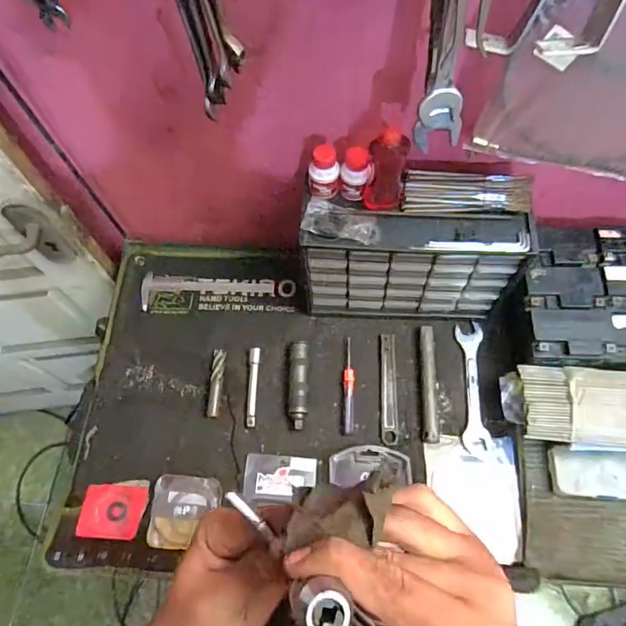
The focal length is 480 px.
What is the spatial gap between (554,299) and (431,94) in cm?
40.1

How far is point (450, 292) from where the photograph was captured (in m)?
0.705

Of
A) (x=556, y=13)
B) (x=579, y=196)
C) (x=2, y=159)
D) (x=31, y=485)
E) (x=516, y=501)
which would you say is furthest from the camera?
(x=31, y=485)

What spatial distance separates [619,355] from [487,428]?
0.209m

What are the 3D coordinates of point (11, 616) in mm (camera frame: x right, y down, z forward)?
(-801, 807, 1272)

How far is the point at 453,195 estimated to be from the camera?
61.0 cm

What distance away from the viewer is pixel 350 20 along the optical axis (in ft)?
1.629

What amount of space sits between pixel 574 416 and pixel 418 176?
377 millimetres

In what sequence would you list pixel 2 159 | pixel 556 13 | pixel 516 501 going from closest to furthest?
pixel 556 13
pixel 2 159
pixel 516 501

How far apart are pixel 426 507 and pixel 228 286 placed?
612 millimetres

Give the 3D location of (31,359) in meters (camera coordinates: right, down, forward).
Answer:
(-0.701, 0.116, 1.192)

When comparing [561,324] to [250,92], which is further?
[561,324]

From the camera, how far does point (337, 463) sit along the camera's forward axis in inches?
27.21

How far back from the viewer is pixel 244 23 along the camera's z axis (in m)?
0.495

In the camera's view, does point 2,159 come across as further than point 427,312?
No

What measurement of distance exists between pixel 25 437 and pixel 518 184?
1484 mm

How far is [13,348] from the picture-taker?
112.8cm

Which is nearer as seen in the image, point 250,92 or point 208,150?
point 250,92

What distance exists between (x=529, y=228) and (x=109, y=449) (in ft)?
2.159

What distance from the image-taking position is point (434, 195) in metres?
0.615

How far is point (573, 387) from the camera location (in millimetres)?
647

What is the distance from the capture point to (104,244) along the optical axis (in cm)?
86.7

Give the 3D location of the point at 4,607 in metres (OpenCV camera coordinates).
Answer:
(-0.826, 0.790, 1.281)
